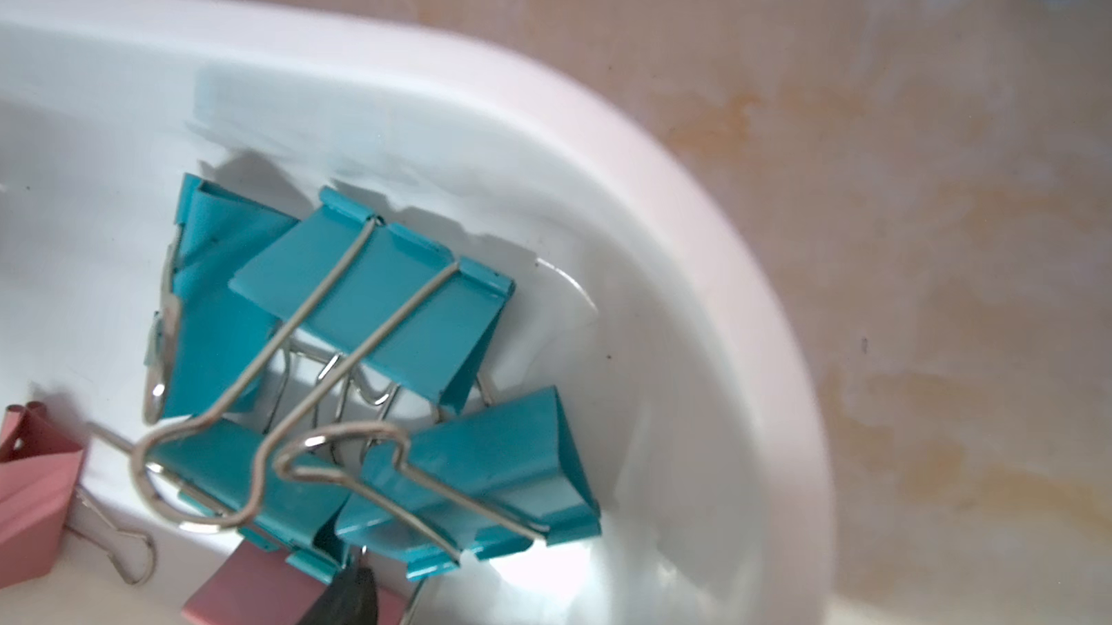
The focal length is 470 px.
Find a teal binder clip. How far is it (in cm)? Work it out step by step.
Pixel: (208, 330)
Opposite edges: (195, 413), (240, 196)
Apparent size = sqrt((240 - 195)^2 + (413 - 196)^2) = 222 px
True size ≈ 5.4 cm
Distance from the camera = focal length * true size / apparent size = 470 * 5.4 / 222 = 11.4 cm
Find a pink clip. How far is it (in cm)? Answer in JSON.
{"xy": [255, 599], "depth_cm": 12.1}
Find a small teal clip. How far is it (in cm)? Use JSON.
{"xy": [503, 453], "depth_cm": 10.7}
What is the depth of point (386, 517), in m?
0.111
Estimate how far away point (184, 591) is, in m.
0.152
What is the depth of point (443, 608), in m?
0.133
